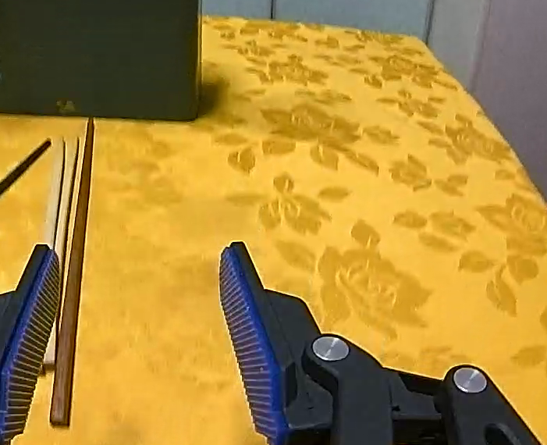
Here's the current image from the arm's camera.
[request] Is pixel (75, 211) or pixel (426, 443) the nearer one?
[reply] pixel (426, 443)
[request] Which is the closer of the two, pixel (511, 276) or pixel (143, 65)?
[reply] pixel (511, 276)
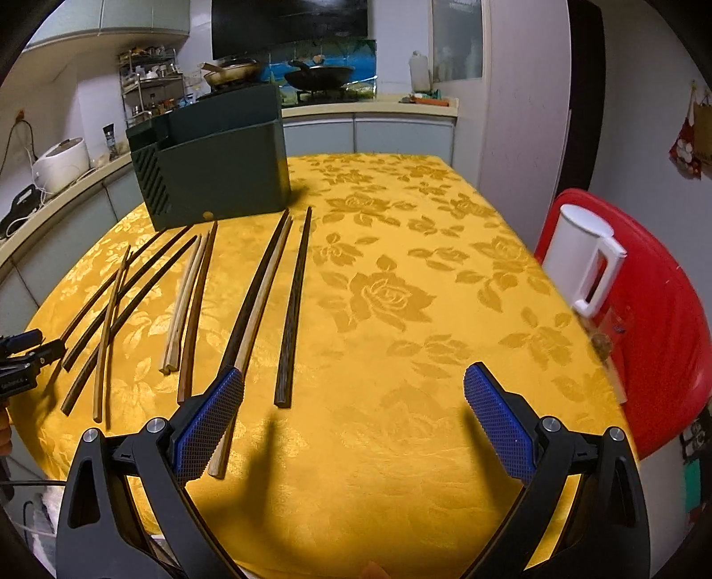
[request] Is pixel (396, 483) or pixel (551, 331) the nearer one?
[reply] pixel (396, 483)
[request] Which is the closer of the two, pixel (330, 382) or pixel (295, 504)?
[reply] pixel (295, 504)
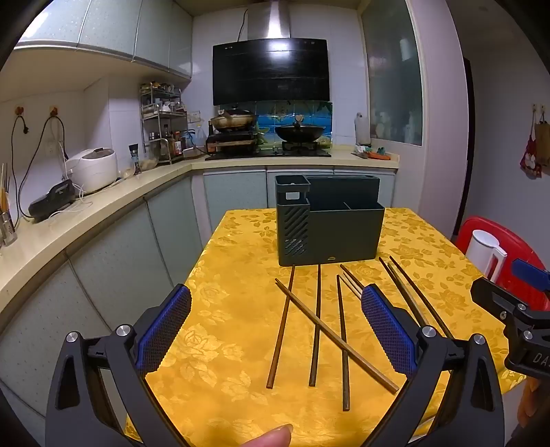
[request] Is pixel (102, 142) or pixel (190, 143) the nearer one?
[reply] pixel (102, 142)
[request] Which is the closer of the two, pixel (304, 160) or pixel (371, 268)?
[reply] pixel (371, 268)
